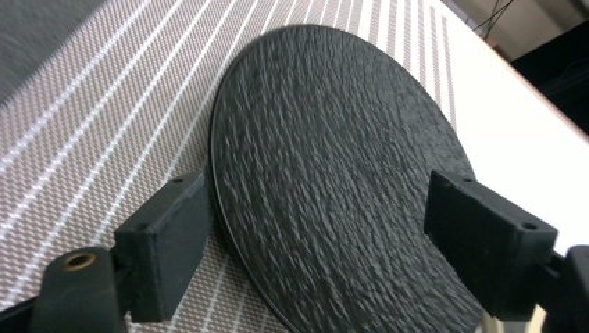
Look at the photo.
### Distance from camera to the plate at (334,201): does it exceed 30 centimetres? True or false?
False

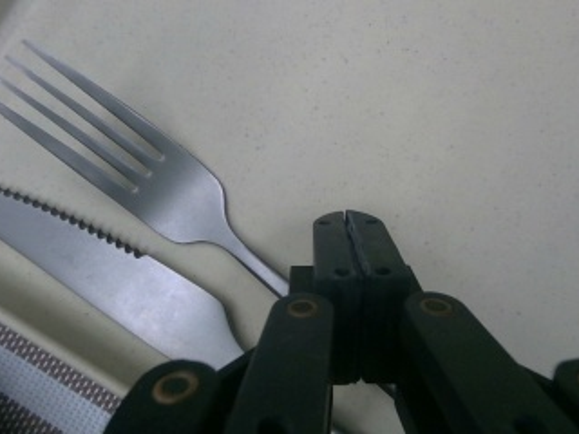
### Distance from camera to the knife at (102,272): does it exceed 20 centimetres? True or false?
False

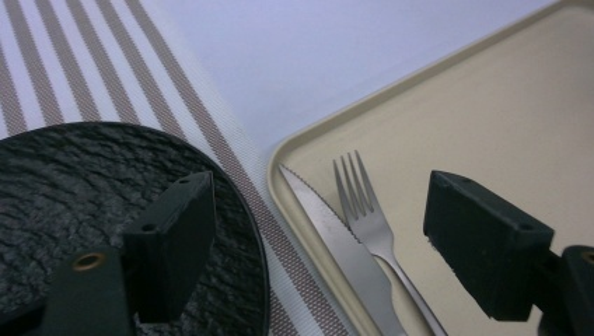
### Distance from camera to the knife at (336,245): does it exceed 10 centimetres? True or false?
True

